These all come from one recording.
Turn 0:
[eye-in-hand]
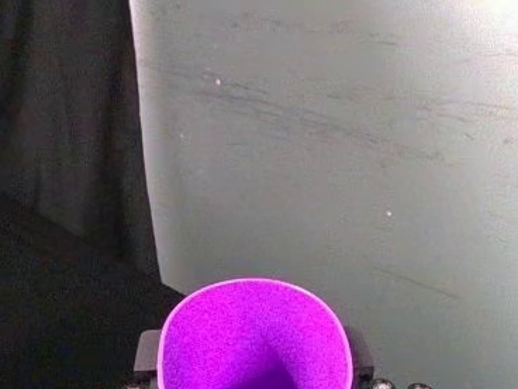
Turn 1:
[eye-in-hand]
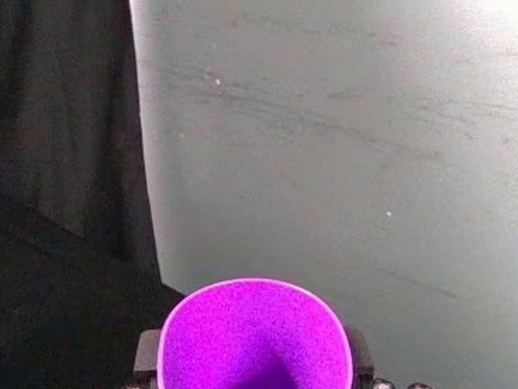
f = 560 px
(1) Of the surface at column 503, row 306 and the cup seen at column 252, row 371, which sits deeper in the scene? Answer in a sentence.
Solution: Between the surface at column 503, row 306 and the cup seen at column 252, row 371, the object deeper in the scene is the surface at column 503, row 306.
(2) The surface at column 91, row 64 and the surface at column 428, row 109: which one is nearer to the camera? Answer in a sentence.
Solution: Weighing the surface at column 91, row 64 against the surface at column 428, row 109 for camera distance, the nearer is the surface at column 428, row 109.
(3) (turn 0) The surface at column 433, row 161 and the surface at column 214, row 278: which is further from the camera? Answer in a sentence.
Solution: Of the surface at column 433, row 161 and the surface at column 214, row 278, the one sitting further away is the surface at column 214, row 278.
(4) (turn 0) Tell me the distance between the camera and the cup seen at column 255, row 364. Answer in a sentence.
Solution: The cup seen at column 255, row 364 is at a depth of 6.8 inches.
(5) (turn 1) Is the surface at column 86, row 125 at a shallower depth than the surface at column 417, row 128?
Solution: No
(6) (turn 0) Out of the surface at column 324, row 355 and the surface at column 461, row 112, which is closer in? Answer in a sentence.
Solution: Weighing the surface at column 324, row 355 against the surface at column 461, row 112 for camera distance, the nearer is the surface at column 324, row 355.
